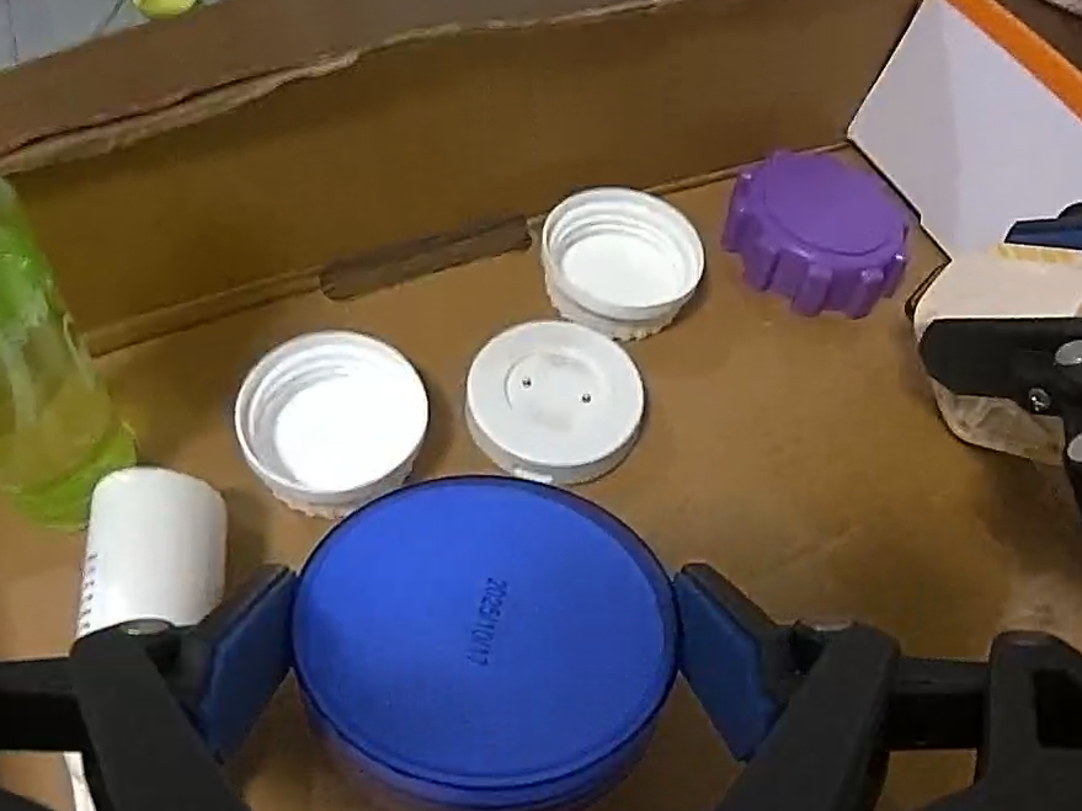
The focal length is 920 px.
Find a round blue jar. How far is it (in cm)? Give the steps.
Pixel: (481, 631)
Opposite edges: (294, 652), (675, 652)
Apparent span = 675 - 294 = 381 px
Real span ≈ 5.7 cm
Distance from the camera = focal length * real span / apparent span = 920 * 5.7 / 381 = 13.8 cm
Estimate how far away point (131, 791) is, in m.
0.064
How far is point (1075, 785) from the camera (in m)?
0.057
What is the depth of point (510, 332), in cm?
21.6
